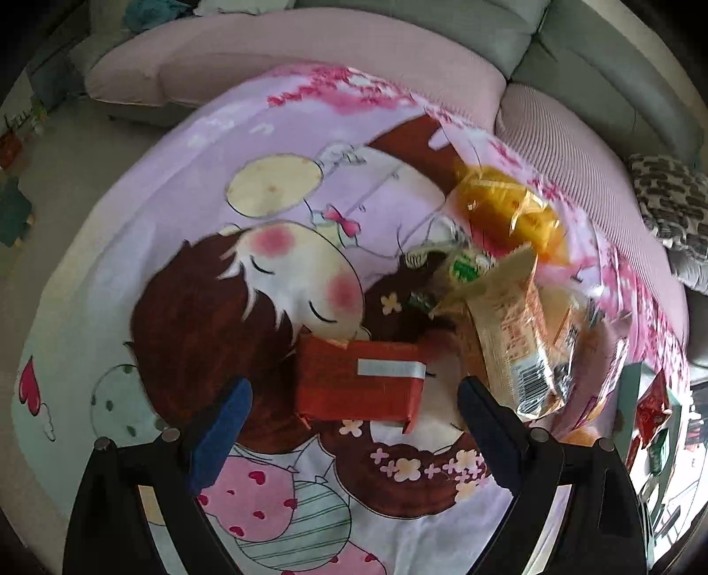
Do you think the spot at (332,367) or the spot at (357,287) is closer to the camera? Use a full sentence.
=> Of the spot at (357,287) and the spot at (332,367), the one nearer the lens is the spot at (332,367).
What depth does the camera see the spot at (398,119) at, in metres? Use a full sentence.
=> Along the camera's viewing axis, the spot at (398,119) is 0.220m out.
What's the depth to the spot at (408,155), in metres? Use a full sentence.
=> The spot at (408,155) has a depth from the camera of 0.199m.
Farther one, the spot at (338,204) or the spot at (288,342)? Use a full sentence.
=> Between the spot at (338,204) and the spot at (288,342), the one lying at greater depth is the spot at (338,204).
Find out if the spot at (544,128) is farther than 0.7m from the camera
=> No
